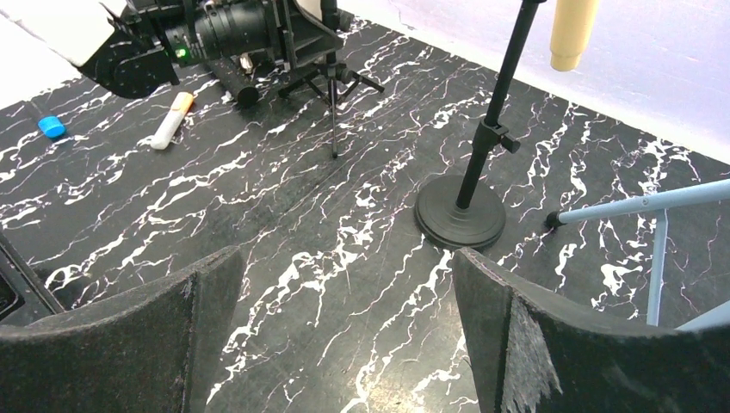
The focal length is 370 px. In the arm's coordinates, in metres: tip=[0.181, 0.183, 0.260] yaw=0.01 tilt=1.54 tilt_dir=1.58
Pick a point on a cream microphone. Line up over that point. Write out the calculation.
Cream microphone: at (571, 25)
Going straight down, the gripper lands at: (359, 395)
Offset right in the picture ≈ 0.184 m
Offset up in the picture ≈ 0.235 m
Picture right, in the arm's axes = (cos(yaw), sin(yaw)) = (cos(0.01), sin(0.01)) = (1.000, 0.010)
Picture up, in the arm's axes = (-sin(yaw), cos(yaw)) = (-0.010, 1.000)
Move = offset right * picture right + offset up * picture up = 0.184 * (1.000, 0.010) + 0.235 * (-0.010, 1.000) = (0.182, 0.237) m
Target = tip + move = (0.181, 0.183) + (0.182, 0.237) = (0.363, 0.420) m
Length of the move = sqrt(0.182^2 + 0.237^2) = 0.299 m
Lined up before the move (within 0.02 m)? 0.299 >= 0.02, so no
